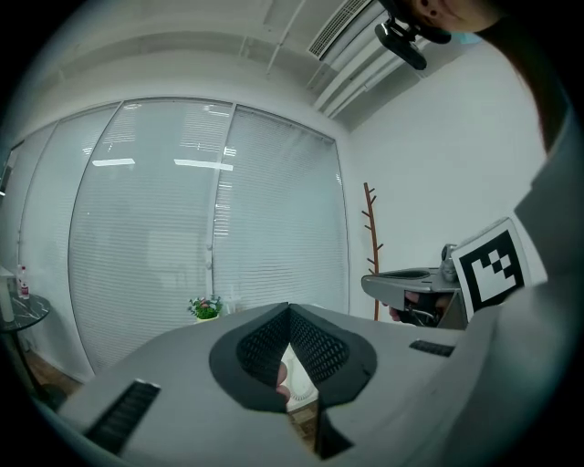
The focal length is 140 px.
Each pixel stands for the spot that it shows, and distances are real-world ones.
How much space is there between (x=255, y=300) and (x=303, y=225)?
2.026 ft

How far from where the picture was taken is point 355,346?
47mm

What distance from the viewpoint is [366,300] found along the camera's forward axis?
4.009ft

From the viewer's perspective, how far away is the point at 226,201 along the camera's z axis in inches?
31.18

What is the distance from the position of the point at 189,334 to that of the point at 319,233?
106.5cm

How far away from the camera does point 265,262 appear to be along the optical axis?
0.864m

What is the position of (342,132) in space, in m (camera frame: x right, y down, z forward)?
(0.626, -1.244, 1.411)

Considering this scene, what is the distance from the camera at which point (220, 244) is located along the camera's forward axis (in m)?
0.751

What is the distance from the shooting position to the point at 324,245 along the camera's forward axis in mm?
1090

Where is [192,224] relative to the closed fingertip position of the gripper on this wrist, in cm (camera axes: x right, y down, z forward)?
(-57.4, -10.3, 57.3)

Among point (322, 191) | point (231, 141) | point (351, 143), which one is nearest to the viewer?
point (231, 141)

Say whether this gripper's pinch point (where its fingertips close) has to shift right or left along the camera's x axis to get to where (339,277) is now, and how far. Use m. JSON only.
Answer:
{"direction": "right", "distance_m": 0.412}

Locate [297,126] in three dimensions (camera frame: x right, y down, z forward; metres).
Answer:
(0.060, -1.035, 1.126)

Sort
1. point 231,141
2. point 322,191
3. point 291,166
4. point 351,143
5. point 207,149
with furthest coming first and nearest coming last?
1. point 351,143
2. point 322,191
3. point 291,166
4. point 231,141
5. point 207,149

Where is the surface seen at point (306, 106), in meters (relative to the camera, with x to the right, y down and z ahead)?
(0.161, -1.420, 1.201)

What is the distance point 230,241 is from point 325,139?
1.376m

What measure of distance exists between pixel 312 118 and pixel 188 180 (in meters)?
1.355

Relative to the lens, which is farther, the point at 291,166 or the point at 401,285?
the point at 291,166

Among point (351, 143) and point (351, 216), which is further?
point (351, 143)

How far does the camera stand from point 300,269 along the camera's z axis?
96.8cm

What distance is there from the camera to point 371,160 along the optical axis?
47.52 inches

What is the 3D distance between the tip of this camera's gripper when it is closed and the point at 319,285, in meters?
1.005

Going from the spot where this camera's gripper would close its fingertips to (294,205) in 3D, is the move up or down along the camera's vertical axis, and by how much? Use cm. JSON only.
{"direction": "up", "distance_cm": 26.1}

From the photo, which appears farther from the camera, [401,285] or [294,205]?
[294,205]

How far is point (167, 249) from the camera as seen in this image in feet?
1.989

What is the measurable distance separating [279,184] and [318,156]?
55.6 centimetres

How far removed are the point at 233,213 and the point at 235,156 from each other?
41.6cm
